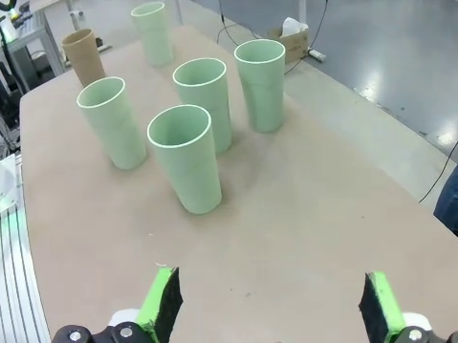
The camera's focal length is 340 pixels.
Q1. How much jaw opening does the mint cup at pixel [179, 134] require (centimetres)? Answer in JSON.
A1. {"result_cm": 7.9}

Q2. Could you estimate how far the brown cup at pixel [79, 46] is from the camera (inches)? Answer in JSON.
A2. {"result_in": 28.8}

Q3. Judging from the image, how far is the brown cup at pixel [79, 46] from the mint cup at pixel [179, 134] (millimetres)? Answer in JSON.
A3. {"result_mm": 455}

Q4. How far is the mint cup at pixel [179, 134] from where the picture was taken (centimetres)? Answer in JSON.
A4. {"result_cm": 50.5}

